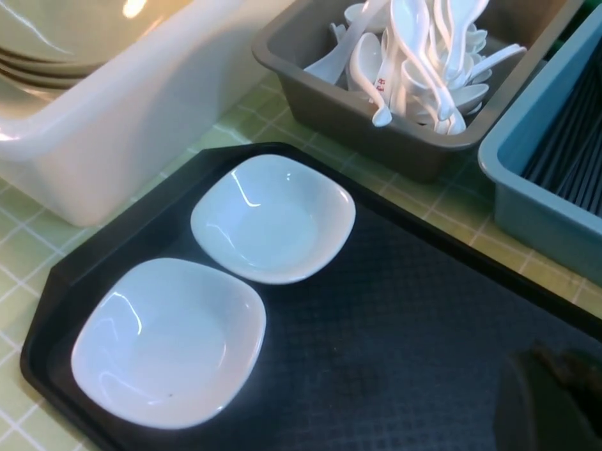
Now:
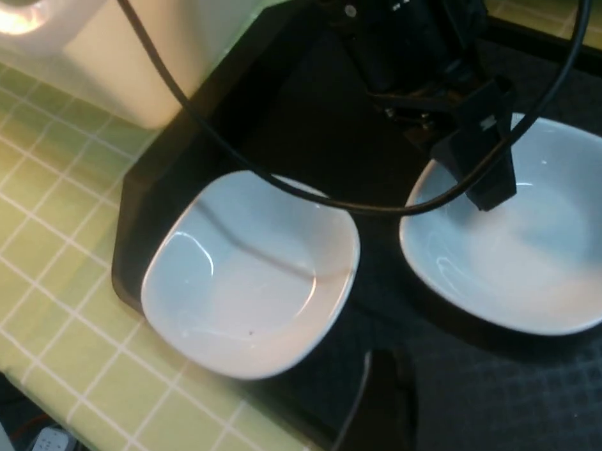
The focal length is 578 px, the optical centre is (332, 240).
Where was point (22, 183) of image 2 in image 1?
out of view
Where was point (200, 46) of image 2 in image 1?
[142, 168]
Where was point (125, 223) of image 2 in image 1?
[44, 309]
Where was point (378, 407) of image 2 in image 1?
on the gripper
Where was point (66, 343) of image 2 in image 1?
out of view
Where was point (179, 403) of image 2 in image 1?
out of view
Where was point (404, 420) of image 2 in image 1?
on the gripper
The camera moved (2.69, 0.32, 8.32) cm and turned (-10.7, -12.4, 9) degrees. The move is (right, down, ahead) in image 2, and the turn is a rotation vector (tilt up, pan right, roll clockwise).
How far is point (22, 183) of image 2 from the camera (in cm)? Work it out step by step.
Same point in image 1: out of view, so can't triangulate
Depth by eye ≈ 45.8 cm
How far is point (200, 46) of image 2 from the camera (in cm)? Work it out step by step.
Same point in image 1: (142, 168)
Lens distortion: small
Without the rotation = (142, 168) rotated by (10.7, 12.4, -9) degrees = (252, 82)
Shift in x = 252 - 200 = 52 px
Pixels from centre = 252 - 332 = -80 px
Depth = (focal length × move right - pixels from centre × move ahead) / shift = (578 × 2.69 - (-80) × 8.32) / 52 = (1554.82 - (-665.6)) / 52 = 2220.42 / 52 = 42.7 cm
